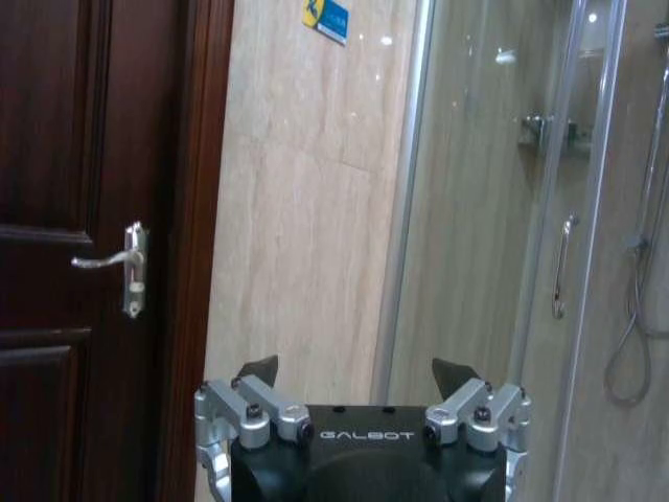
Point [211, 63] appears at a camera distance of sixty-five centimetres.
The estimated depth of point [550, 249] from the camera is sixty-nine centimetres.
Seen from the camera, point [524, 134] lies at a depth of seventy-four centimetres.
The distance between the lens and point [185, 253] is sixty-six centimetres.
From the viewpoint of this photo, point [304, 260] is eighty-three centimetres away.
